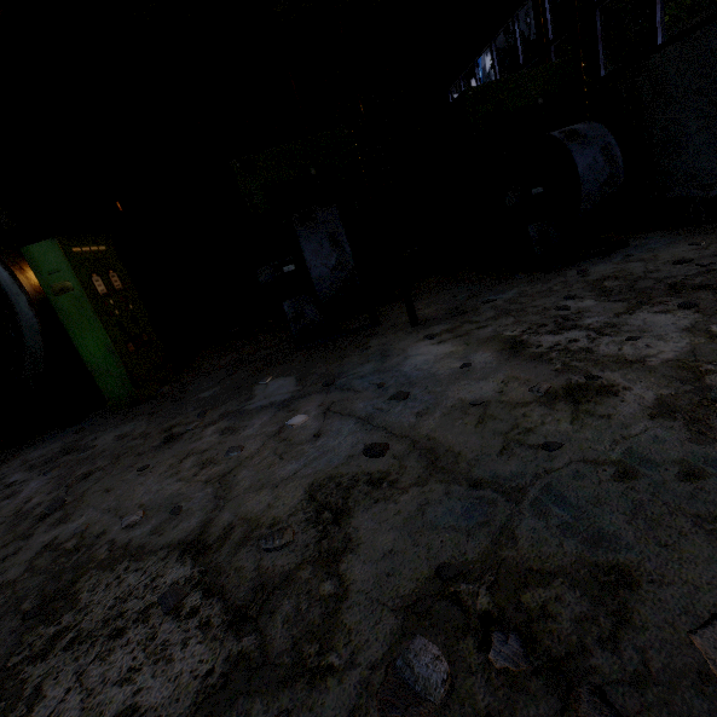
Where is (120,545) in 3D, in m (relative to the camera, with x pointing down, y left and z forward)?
(1.27, 1.61, 2.69)

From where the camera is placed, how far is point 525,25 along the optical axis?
236 ft

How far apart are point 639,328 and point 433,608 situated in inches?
119

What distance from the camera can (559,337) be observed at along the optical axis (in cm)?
361

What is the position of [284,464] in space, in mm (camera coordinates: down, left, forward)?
(819, 562, 3008)

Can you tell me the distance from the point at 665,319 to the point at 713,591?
268 cm

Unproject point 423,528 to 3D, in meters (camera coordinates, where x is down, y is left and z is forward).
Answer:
(0.88, -0.34, 2.01)

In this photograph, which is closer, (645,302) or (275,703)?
(275,703)

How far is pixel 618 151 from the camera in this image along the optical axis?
5254mm

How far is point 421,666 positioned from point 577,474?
1.23 meters

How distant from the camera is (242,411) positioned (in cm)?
431

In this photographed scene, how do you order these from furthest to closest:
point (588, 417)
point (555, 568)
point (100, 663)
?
point (588, 417), point (100, 663), point (555, 568)

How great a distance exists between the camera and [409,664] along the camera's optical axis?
141 cm

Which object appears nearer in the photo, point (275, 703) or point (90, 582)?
point (275, 703)

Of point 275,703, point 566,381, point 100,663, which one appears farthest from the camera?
point 566,381

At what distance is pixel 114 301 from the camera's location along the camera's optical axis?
5853 millimetres

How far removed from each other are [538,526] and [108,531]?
2.93 m

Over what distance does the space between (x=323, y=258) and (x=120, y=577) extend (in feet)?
13.5

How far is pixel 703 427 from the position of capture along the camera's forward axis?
2047mm

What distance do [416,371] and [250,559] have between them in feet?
7.49

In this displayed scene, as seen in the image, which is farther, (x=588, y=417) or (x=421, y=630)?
(x=588, y=417)

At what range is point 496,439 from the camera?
2.50m

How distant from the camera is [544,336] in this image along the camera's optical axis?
147 inches
